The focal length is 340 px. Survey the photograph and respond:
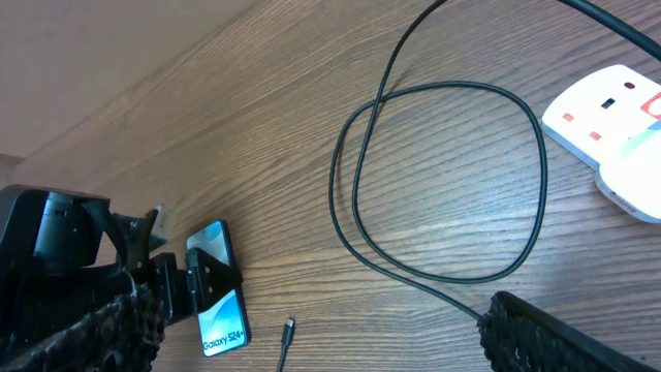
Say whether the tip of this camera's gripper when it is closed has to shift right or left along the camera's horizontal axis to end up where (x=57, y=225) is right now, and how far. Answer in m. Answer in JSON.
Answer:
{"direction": "left", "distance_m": 0.205}

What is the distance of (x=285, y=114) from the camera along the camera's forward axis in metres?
0.425

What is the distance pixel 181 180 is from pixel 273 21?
10.60 inches

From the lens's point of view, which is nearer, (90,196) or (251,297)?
(90,196)

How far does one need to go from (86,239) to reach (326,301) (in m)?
0.224

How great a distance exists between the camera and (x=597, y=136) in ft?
0.780

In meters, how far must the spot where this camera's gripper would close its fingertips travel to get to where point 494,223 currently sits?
0.237

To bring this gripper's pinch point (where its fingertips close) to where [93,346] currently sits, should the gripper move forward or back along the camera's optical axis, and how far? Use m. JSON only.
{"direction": "back", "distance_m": 0.028}

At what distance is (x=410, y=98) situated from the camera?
1.130 ft

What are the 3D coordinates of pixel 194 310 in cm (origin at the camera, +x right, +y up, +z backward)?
(-13.2, -12.6, -33.2)

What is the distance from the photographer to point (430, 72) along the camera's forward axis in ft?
1.113

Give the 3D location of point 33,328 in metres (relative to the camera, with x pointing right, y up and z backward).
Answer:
(-0.215, -0.105, -0.243)

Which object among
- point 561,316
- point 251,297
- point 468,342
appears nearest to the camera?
point 561,316

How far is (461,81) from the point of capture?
12.56 inches

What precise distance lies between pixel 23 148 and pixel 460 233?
3.240 feet

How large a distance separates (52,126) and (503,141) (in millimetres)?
876

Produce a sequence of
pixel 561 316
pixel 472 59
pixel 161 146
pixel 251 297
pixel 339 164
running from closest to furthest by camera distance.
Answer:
pixel 561 316 → pixel 472 59 → pixel 339 164 → pixel 251 297 → pixel 161 146

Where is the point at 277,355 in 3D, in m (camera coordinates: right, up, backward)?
(-0.055, -0.189, -0.367)

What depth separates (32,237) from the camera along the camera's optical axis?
0.244 metres

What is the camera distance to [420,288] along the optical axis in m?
0.304

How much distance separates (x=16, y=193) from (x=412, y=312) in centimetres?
33.0

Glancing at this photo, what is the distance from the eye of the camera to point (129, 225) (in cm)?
32.3

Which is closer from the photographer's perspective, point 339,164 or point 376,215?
point 376,215

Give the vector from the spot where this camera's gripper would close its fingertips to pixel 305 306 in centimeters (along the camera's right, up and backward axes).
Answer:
(-2.4, -9.7, -26.6)

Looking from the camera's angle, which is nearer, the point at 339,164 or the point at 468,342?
the point at 468,342

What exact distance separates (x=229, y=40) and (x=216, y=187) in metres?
0.229

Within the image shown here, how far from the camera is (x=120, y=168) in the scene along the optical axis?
601 mm
